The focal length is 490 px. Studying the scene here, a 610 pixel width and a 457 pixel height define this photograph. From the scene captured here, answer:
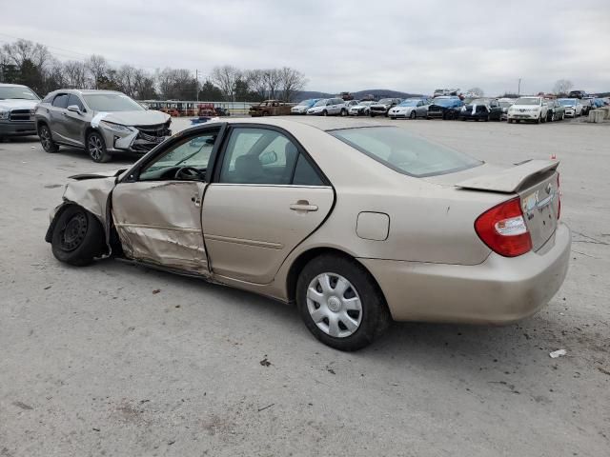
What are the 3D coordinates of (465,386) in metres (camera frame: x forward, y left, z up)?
(2.87, -0.93, -0.92)

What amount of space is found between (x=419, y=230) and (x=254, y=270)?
4.32 ft

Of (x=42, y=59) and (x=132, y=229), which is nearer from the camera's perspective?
(x=132, y=229)

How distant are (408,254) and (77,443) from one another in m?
1.95

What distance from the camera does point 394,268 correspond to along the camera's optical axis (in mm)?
2828

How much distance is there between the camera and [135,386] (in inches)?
113

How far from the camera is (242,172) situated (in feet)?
11.9

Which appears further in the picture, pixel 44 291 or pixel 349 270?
pixel 44 291

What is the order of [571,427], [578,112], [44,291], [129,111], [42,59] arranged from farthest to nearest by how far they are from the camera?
1. [42,59]
2. [578,112]
3. [129,111]
4. [44,291]
5. [571,427]

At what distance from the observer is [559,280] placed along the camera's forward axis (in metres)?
2.96

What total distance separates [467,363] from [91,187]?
142 inches

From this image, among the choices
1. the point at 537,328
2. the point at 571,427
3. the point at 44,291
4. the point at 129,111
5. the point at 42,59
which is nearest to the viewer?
the point at 571,427

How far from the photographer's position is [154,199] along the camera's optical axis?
4.07 metres

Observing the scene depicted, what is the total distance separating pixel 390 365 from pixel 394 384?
0.21m

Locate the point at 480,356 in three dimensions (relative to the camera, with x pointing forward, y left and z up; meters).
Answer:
(3.19, -1.14, -0.83)

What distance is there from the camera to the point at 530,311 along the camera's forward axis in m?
2.68

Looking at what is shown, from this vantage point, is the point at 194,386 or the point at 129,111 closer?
the point at 194,386

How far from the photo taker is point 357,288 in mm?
2996

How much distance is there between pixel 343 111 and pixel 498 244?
41.5 meters

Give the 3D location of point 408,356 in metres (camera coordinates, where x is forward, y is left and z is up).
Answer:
(3.19, -0.67, -0.83)

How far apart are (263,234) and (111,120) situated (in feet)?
30.1

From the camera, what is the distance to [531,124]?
30.4 meters

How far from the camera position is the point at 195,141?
3.99 m
